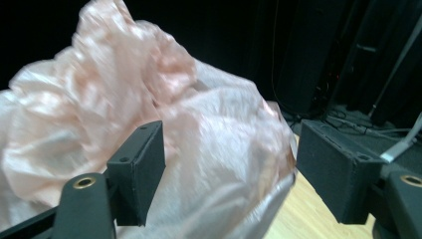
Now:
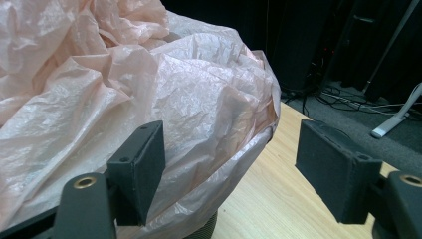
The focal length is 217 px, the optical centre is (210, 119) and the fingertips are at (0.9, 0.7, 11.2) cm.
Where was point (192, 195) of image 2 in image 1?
[231, 234]
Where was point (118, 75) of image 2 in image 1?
[166, 131]
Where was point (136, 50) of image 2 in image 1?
[180, 112]
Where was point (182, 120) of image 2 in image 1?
[222, 169]
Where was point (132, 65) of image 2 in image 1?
[177, 123]
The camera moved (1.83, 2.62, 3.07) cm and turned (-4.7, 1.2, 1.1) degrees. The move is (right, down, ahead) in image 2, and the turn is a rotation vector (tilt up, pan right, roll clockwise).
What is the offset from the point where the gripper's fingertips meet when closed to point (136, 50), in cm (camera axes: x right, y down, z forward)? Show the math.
Match in image 1: (180, 112)
Lens distortion: small
Without the rotation = (180, 112) rotated by (4.7, -1.2, -1.1) degrees = (175, 95)
Shift in y = 95 - 50 = 45 px
Pixels from centre = 95 - 119 = -24 px
Depth = (focal length · move down - pixels from centre · move ahead) / shift = (217 · 2.62 - (-24) · 3.07) / 45 = (568.54 - (-73.68)) / 45 = 642.22 / 45 = 14.3 cm
Right of the camera = (x - centre x) · depth / focal length = (136 - 210) · 14.3 / 217 = -4.9 cm
Down from the camera = (y - centre y) · depth / focal length = (50 - 119) · 14.3 / 217 = -4.5 cm
Offset = (right, down, depth) - fingertips = (-4.9, -4.5, 14.3) - (0.9, 0.7, 11.2) = (-5.8, -5.2, 3.1) cm
Is that point where the fingertips would close? no
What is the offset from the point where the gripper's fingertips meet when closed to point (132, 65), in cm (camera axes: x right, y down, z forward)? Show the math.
Match in image 1: (177, 123)
Lens distortion: small
Without the rotation = (177, 123) rotated by (4.7, -1.2, -1.1) degrees = (172, 106)
Shift in y = 106 - 65 = 41 px
Pixels from centre = 106 - 119 = -13 px
Depth = (focal length · move down - pixels from centre · move ahead) / shift = (217 · 2.62 - (-13) · 3.07) / 41 = (568.54 - (-39.91)) / 41 = 608.45 / 41 = 14.8 cm
Right of the camera = (x - centre x) · depth / focal length = (132 - 210) · 14.8 / 217 = -5.3 cm
Down from the camera = (y - centre y) · depth / focal length = (65 - 119) · 14.8 / 217 = -3.7 cm
Offset = (right, down, depth) - fingertips = (-5.3, -3.7, 14.8) - (0.9, 0.7, 11.2) = (-6.2, -4.4, 3.6) cm
Is that point where the fingertips would close? no
